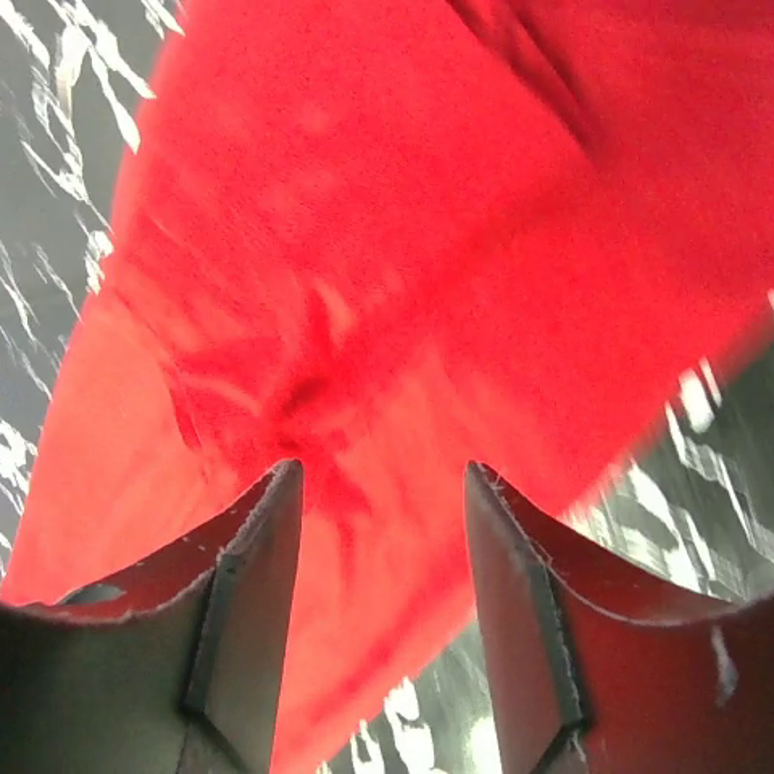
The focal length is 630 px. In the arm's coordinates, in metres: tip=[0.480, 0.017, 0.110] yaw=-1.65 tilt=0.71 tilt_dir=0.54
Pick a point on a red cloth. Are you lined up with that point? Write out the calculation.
Red cloth: at (408, 257)
Spot straight below the gripper: (506, 369)
Offset right in the image ≈ -0.038 m
Offset up in the image ≈ 0.040 m
Image right, in the arm's axes = (cos(yaw), sin(yaw)) = (cos(-1.65), sin(-1.65)) = (-0.079, -0.997)
Image up, in the arm's axes = (-sin(yaw), cos(yaw)) = (0.997, -0.079)
Move = offset right × image right + offset up × image up = -0.038 × (-0.079, -0.997) + 0.040 × (0.997, -0.079) = (0.043, 0.035) m
Goal = tip + move = (0.480, 0.017) + (0.043, 0.035) = (0.523, 0.052) m
Distance to move = √(0.043² + 0.035²) = 0.055 m
Lined up (within 0.02 m)? 0.055 ≥ 0.02, so no
